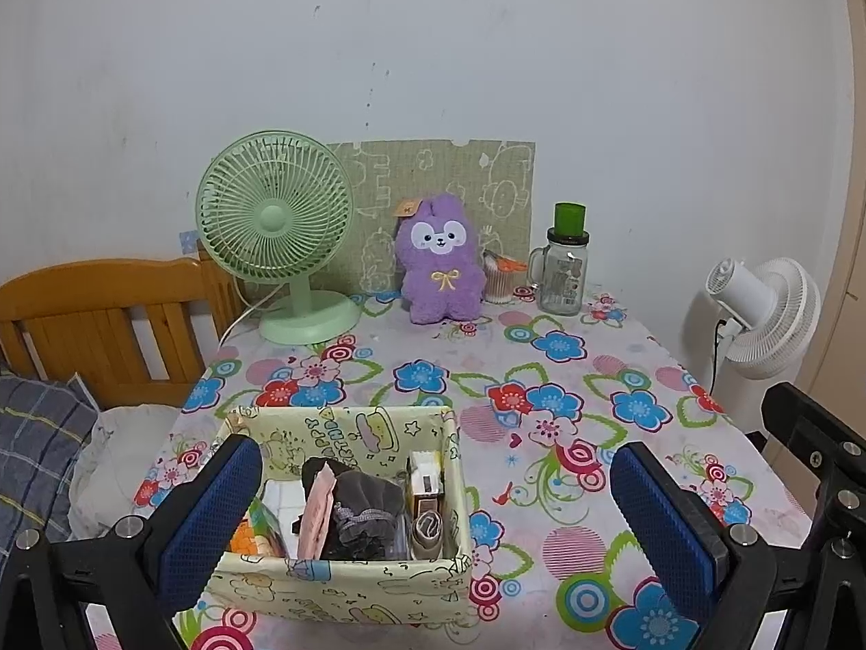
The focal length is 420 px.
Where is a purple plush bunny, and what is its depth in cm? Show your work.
Location: (438, 243)
Endpoints: (402, 265), (476, 253)
Size in pixels = √((476 - 402)² + (265 - 253)²) = 75 px
Real size ≈ 12.5 cm
Distance = focal length · real size / size in pixels = 420 · 12.5 / 75 = 70.0 cm
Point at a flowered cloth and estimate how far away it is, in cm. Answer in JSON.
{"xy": [574, 638], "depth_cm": 23.6}
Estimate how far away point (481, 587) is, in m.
0.288
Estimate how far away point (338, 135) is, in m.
0.677
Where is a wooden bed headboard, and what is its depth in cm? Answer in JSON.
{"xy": [73, 307], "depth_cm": 70.1}
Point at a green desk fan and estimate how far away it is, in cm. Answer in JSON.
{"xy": [275, 196], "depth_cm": 49.8}
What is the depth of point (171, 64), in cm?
56.2
